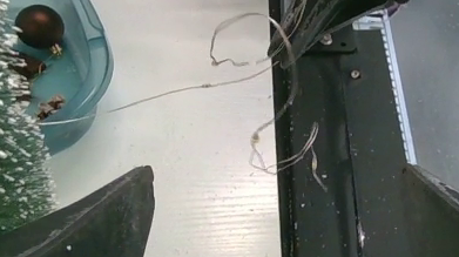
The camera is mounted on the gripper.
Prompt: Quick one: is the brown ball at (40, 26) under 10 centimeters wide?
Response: yep

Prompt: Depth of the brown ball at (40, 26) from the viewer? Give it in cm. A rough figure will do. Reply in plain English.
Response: 48 centimeters or so.

